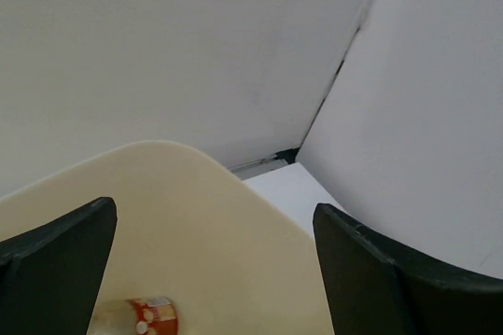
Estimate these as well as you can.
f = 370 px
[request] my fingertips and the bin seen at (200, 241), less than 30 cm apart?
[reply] yep
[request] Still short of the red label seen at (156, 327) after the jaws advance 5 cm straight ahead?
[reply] nope
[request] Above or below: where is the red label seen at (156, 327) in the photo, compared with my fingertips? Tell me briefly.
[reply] In the photo, the red label seen at (156, 327) is below the fingertips.
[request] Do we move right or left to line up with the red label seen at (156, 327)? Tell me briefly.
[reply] Compared with the jaws, the red label seen at (156, 327) is off to the left.
